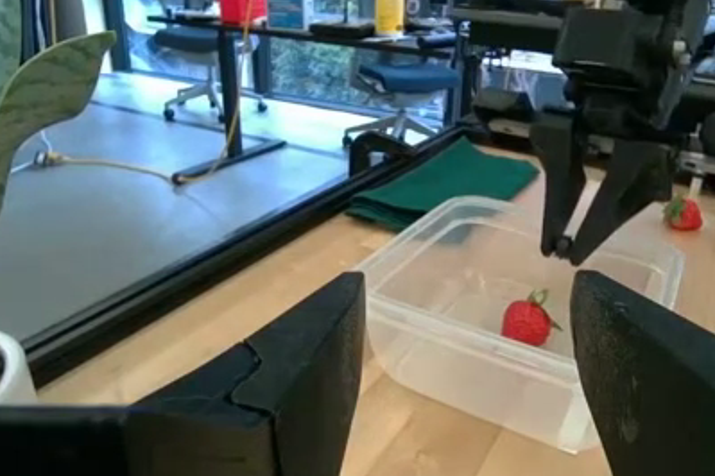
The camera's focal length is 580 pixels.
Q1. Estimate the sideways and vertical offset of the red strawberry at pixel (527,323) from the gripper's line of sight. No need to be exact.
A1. 60 mm to the right; 149 mm down

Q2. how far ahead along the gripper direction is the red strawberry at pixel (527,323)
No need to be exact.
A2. about 232 mm

